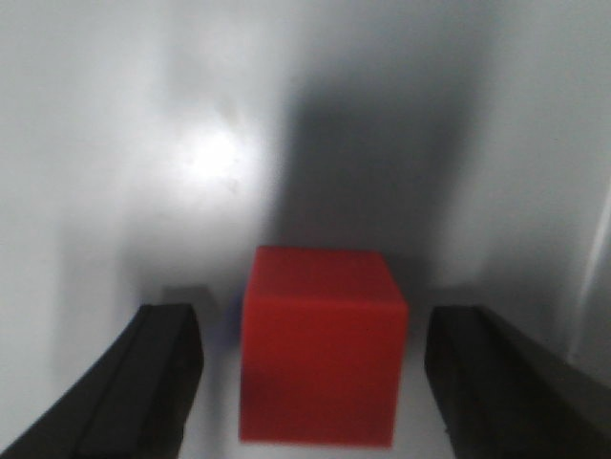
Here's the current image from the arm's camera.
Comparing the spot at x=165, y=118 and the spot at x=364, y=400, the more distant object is the spot at x=165, y=118.
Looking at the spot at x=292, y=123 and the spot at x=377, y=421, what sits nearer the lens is the spot at x=377, y=421.
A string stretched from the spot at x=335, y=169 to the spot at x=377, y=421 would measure 6.3 centimetres.
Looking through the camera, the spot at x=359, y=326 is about 10.0 centimetres away.
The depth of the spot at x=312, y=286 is 10.7 centimetres.
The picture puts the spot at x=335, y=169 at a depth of 12.9 centimetres.
